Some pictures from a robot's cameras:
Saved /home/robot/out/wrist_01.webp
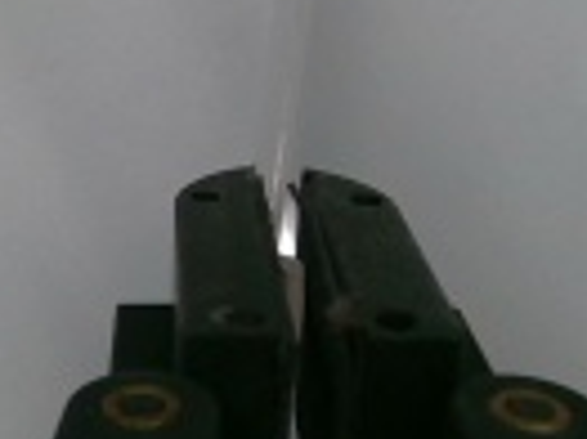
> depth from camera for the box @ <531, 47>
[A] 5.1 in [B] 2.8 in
A
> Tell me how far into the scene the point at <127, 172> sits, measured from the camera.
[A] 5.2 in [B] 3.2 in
A
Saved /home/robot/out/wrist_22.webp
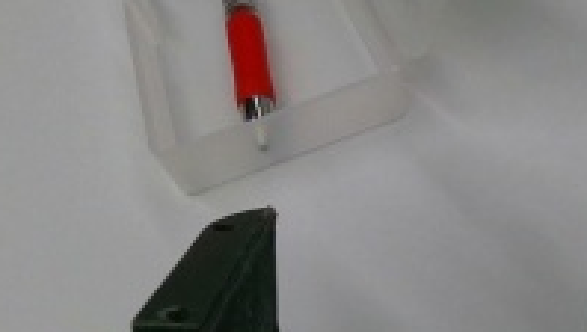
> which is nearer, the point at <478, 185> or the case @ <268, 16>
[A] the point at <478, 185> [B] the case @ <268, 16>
A
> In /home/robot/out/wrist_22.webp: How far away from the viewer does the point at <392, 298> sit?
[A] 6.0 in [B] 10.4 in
A
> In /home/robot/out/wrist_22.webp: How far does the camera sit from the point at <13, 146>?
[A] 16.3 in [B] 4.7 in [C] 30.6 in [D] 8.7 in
D
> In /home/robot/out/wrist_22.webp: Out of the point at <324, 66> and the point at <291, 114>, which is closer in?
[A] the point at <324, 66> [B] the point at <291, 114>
B
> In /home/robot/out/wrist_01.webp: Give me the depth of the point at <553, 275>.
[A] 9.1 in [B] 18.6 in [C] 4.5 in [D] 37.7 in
C
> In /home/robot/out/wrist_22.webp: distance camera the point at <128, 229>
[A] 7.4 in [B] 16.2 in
A
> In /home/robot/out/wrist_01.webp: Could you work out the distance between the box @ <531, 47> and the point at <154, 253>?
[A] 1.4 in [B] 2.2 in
B
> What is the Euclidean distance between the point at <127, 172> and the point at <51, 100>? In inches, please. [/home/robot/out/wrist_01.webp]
0.6 in
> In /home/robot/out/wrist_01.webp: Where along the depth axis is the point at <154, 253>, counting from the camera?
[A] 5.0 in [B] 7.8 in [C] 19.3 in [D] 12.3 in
A
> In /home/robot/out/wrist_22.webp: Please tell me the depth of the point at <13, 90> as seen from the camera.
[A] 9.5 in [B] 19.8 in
A
